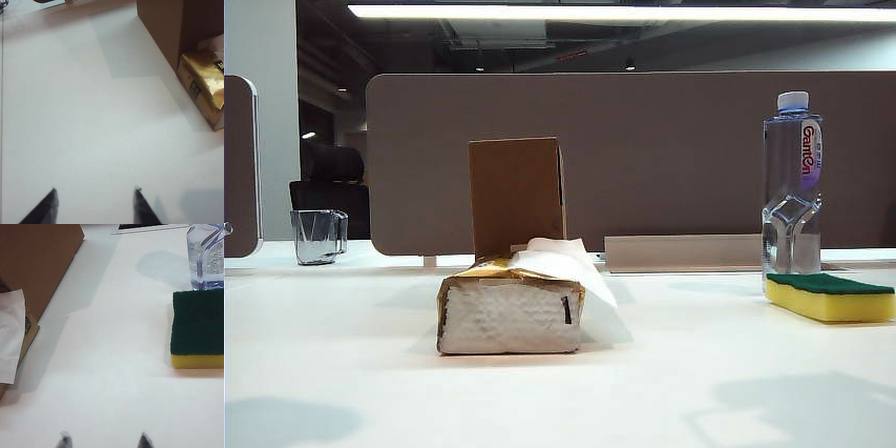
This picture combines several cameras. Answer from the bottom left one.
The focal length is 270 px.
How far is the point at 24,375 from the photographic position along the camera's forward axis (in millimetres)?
388

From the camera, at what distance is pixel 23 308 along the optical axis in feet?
1.268

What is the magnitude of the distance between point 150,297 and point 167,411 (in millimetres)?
182

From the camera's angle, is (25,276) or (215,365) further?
(25,276)

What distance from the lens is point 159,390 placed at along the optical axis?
12.32 inches

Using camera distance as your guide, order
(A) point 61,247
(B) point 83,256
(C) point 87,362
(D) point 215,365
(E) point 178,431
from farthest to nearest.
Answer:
(B) point 83,256 → (A) point 61,247 → (C) point 87,362 → (D) point 215,365 → (E) point 178,431

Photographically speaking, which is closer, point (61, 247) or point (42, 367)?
point (42, 367)

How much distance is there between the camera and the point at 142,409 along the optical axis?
1.000ft

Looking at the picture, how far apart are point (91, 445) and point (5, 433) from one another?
0.365 ft

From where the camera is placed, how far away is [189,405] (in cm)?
29.2

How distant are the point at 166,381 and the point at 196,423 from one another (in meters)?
0.058

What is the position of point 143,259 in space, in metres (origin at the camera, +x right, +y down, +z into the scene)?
(0.056, -0.133, 0.474)

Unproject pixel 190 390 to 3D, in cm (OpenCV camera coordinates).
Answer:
(8.7, 6.1, 30.2)

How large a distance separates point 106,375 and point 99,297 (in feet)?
0.493

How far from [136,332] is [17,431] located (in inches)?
7.47

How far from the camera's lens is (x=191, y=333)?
315 mm

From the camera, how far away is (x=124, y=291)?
1.436ft

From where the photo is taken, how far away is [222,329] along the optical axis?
0.306 m

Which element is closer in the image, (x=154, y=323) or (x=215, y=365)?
(x=215, y=365)

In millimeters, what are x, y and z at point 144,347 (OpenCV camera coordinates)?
(43, 14, 357)

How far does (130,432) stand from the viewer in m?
0.294

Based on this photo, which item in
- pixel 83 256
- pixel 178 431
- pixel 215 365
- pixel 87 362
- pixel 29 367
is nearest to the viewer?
pixel 178 431

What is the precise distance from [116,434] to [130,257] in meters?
0.315
